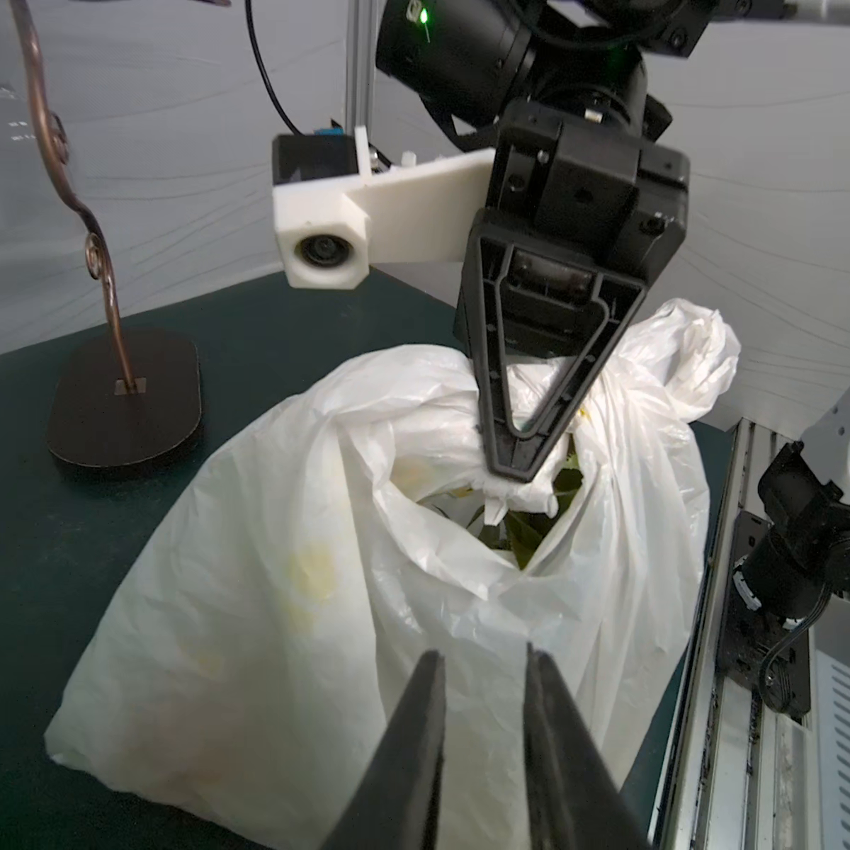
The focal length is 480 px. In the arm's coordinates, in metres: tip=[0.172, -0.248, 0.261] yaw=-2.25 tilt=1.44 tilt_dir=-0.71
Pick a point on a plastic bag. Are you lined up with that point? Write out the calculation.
Plastic bag: pixel (292, 588)
Spot straight below the gripper: below the picture
Gap right in the picture ≈ -0.050 m
Gap up in the picture ≈ 0.035 m
Picture right, in the arm's axes = (cos(yaw), sin(yaw)) = (cos(-2.25), sin(-2.25)) = (-0.628, -0.778)
Picture up, in the arm's axes = (-sin(yaw), cos(yaw)) = (0.778, -0.628)
Move = gap right × picture right + gap up × picture up = -0.050 × (-0.628, -0.778) + 0.035 × (0.778, -0.628) = (0.059, 0.017) m
New position = tip + move = (0.172, -0.248) + (0.059, 0.017) = (0.231, -0.231) m
Length of the move = √(0.059² + 0.017²) = 0.061 m
Lined up (within 0.02 m)? 0.061 ≥ 0.02, so no
